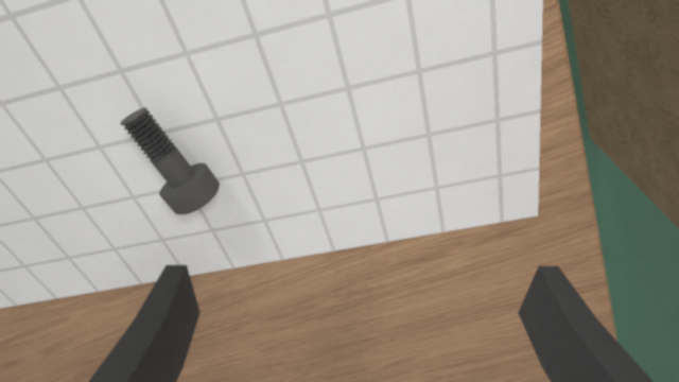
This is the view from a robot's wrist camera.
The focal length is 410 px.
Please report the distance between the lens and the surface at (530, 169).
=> It's roughly 24.0 centimeters from the lens.
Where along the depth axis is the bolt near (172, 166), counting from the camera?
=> 21.9 centimeters from the camera.
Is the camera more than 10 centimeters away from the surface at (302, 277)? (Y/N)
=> Y.
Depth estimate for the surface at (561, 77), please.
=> The surface at (561, 77) sits about 20.9 centimeters away.
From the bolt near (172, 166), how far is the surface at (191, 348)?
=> Around 20.3 centimeters, point to point.
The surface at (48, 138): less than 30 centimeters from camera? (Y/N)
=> Y.
